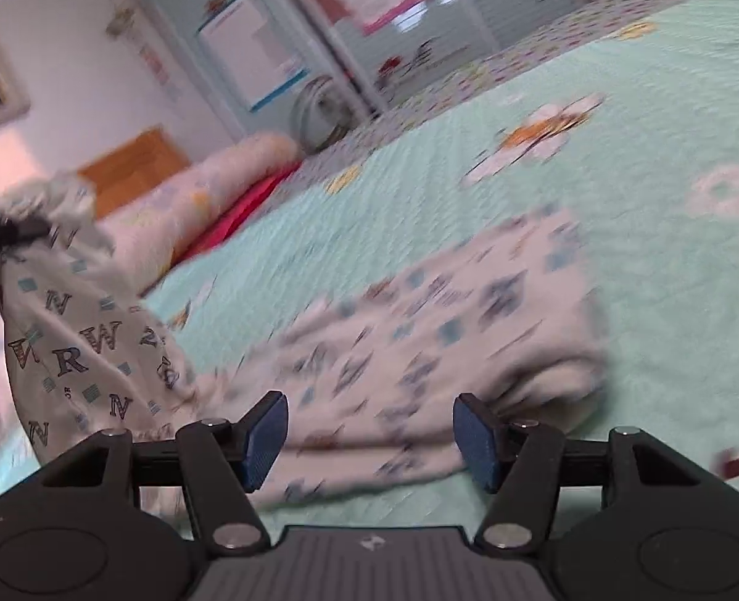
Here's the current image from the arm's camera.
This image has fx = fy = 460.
Can you tell me which is farther away, the spot at pixel column 26, row 200 or the wooden headboard at pixel column 133, row 161? -> wooden headboard at pixel column 133, row 161
What depth does the camera see the spot at pixel column 393, row 68 at, in m? Just the number. -> 2.20
From where the camera sits, does the mint quilted bedspread at pixel column 712, row 93 lie nearer than the long patterned pillow at pixel column 200, row 191? -> yes
